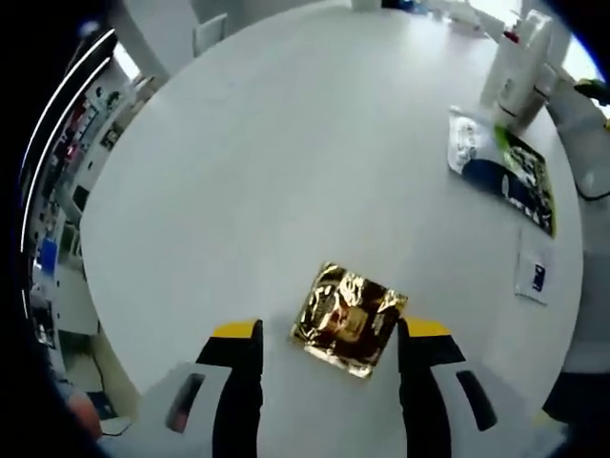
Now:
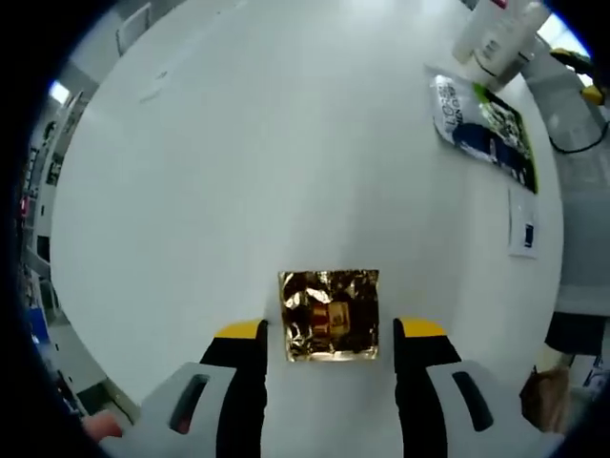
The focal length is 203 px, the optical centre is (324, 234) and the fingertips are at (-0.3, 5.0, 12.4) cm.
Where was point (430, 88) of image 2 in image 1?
[450, 127]
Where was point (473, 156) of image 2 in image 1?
[482, 190]
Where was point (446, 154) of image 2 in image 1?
[457, 187]
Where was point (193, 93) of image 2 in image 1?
[254, 107]
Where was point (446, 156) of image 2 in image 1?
[457, 189]
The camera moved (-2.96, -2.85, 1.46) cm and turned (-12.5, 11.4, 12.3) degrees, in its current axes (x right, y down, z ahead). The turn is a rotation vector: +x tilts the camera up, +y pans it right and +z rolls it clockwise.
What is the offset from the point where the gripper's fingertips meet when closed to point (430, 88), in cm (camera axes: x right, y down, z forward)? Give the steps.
Match in image 1: (450, 127)
Lens distortion: too large to triangulate
Estimated depth ~ 13.5 cm
Right of the camera ~ 10.0 cm
Down from the camera ~ -13.9 cm
From the fingertips = (right, down, depth) - fingertips = (10.0, -13.9, 13.5) - (-0.3, 5.0, 12.4) = (10.3, -18.9, 1.1) cm
Between the fingers? no
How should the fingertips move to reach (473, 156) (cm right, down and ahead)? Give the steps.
Match in image 1: (482, 190)
Lens distortion: significant, but it mostly cancels in the depth
Corrected for the turn = (482, 190) rotated by (12.5, -11.4, -12.3) degrees = (419, 121)
Parallax in x = 419 - 473 = -54 px
Pixels from centre = 419 - 324 = 95 px
Depth = (focal length * move right - pixels from centre * move ahead) / parallax = (203 * (-2.96) - 95 * 1.46) / (-54) = (-600.88 - 138.7) / (-54) = -739.58 / (-54) = 13.7 cm
Right of the camera ~ 13.5 cm
Down from the camera ~ -7.0 cm
From the fingertips = (right, down, depth) - fingertips = (13.5, -7.0, 13.7) - (-0.3, 5.0, 12.4) = (13.8, -12.0, 1.3) cm
Between the fingers? no
